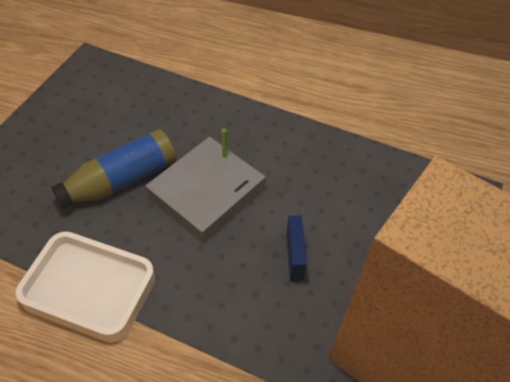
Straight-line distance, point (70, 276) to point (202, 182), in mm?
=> Approximately 183 millimetres
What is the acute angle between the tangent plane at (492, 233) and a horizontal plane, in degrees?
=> Approximately 0 deg
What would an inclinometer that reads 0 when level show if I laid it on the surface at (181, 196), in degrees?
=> Approximately 0 deg
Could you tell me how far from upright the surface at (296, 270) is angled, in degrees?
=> Approximately 0 deg
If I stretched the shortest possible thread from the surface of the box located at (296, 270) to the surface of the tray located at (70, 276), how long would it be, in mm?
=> Approximately 150 millimetres
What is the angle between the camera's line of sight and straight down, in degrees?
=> Approximately 37 deg
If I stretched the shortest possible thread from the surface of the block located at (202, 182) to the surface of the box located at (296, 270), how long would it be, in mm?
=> Approximately 61 millimetres
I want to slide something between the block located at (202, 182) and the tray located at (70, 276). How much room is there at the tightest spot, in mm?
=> Approximately 63 millimetres
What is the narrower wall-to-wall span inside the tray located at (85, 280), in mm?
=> Approximately 81 millimetres
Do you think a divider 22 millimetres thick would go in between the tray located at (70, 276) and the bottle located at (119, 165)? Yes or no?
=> Yes
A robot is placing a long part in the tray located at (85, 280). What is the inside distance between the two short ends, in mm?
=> Approximately 113 millimetres
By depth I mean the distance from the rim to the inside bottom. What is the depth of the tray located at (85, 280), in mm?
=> Approximately 15 millimetres
